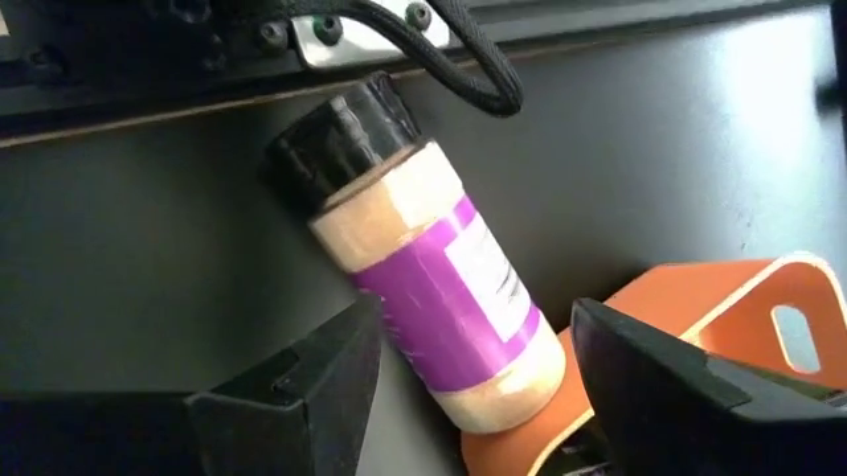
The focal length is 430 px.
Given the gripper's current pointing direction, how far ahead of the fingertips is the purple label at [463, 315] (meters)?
Approx. 0.018 m.

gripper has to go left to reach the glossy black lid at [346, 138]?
yes

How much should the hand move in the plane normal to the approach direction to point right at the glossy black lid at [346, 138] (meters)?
The gripper should go 0.033 m to the left and 0.042 m up.

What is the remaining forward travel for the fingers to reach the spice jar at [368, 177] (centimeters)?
2.4 cm from the fingertips.

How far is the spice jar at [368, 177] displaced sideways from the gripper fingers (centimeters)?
Around 2.7 cm to the left.

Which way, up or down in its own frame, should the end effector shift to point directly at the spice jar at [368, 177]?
For pointing at the spice jar at [368, 177], the required vertical shift in gripper coordinates is up.

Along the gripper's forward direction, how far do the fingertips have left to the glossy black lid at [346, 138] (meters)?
Looks like 0.026 m.

